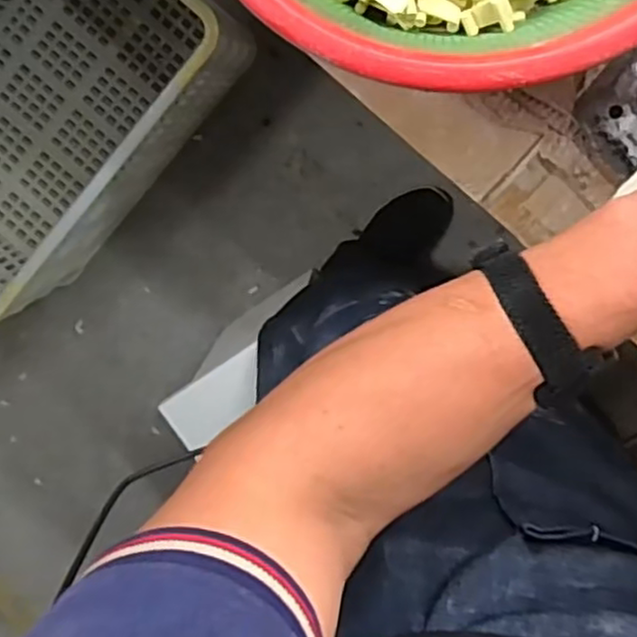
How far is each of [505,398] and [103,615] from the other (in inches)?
7.08

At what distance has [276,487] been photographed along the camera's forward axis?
0.285m

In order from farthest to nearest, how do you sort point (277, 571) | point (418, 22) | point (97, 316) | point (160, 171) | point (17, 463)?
point (17, 463) → point (97, 316) → point (160, 171) → point (418, 22) → point (277, 571)

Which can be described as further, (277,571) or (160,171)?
(160,171)

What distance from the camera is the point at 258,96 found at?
1.137 m

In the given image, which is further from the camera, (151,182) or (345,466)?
(151,182)

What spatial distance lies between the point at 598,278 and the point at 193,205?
97.8cm

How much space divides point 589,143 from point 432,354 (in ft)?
1.251

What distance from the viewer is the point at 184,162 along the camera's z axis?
46.51 inches

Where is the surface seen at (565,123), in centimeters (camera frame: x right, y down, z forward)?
(21.8, -17.5, 58.2)

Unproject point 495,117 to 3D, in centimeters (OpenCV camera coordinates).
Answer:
(15.8, -18.1, 58.4)

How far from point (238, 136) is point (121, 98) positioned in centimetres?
22.2

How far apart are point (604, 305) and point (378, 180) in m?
0.922

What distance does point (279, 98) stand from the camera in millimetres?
1145

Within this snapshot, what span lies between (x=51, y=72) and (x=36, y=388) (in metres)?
0.600

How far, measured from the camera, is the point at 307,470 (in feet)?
0.952

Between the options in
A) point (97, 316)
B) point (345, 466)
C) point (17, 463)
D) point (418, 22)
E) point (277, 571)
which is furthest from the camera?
point (17, 463)

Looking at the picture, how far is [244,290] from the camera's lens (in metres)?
1.242

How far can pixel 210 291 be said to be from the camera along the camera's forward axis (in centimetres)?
124.3

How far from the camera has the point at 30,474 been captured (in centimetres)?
146.4

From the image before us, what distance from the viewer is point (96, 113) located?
3.832 feet

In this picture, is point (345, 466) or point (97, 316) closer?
point (345, 466)

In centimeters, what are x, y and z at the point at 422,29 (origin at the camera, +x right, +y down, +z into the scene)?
(8.3, -23.2, 51.1)
